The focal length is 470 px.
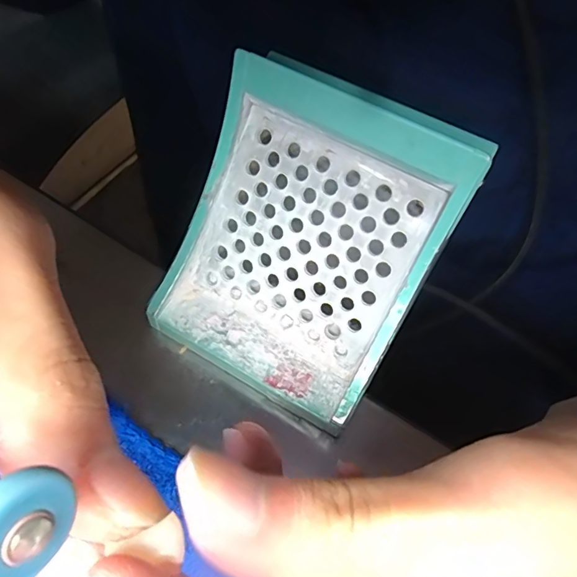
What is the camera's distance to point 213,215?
0.15 meters

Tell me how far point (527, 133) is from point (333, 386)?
0.16 meters

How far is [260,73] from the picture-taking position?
132 mm

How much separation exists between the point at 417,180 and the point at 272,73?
5.0 cm

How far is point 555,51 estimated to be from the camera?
0.19m

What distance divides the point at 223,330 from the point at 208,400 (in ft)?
0.07

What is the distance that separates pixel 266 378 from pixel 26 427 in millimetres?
83

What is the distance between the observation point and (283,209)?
0.15m

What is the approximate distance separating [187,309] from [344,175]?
67 mm

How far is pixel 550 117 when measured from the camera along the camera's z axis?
0.21 m

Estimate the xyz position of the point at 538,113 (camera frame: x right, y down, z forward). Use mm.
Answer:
(113, -79, 214)

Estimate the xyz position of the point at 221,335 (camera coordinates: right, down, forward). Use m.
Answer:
(-0.022, 0.015, 0.153)

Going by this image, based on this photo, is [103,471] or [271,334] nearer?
[103,471]

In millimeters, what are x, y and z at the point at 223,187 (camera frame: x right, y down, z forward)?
(-21, -32, 151)

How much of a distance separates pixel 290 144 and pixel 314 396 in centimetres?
7.7

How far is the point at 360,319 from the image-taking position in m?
0.15

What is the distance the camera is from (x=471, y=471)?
8.7cm

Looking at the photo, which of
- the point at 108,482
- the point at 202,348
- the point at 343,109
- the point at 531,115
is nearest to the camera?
the point at 108,482

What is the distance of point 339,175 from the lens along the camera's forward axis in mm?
138

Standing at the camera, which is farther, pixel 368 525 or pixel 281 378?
pixel 281 378

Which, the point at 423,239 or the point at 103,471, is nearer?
the point at 103,471

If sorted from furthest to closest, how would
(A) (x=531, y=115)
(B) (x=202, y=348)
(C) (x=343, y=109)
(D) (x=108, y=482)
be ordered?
(A) (x=531, y=115) > (B) (x=202, y=348) > (C) (x=343, y=109) > (D) (x=108, y=482)

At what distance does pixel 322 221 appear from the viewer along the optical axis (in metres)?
0.14
